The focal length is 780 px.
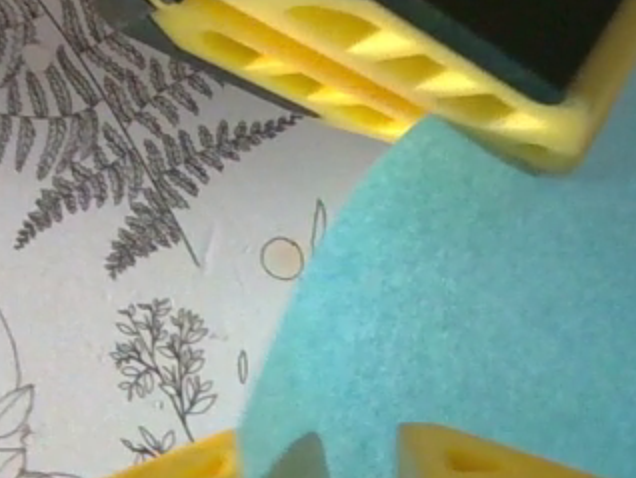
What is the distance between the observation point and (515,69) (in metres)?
0.078

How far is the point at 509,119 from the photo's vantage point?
9.8 centimetres

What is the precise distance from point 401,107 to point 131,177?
0.228 feet

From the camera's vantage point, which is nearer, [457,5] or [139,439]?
[457,5]

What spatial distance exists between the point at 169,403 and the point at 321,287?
3.5 cm

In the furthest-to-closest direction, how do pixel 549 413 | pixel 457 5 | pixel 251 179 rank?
1. pixel 251 179
2. pixel 549 413
3. pixel 457 5

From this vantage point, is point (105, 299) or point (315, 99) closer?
point (315, 99)

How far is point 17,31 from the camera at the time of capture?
0.539 feet

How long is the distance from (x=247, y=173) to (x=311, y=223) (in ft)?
0.054

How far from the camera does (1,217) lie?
15.3 cm

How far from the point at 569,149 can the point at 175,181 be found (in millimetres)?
84

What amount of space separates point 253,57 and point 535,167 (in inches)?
1.81

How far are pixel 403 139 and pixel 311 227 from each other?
0.037 m

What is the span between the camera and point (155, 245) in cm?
15.2

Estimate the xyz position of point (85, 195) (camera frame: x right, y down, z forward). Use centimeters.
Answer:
(-4.6, -0.9, 15.5)

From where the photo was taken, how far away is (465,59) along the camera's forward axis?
79mm

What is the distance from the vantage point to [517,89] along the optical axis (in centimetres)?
8.3

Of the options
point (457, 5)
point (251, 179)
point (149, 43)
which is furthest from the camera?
point (251, 179)

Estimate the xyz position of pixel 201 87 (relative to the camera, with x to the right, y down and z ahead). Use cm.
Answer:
(-2.4, -3.2, 16.1)

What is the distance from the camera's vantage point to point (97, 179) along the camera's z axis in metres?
0.156

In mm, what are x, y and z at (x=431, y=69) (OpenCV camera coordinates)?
(13, -20, 90)

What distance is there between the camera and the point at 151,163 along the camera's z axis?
0.157 meters

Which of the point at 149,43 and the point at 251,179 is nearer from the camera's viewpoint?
the point at 149,43
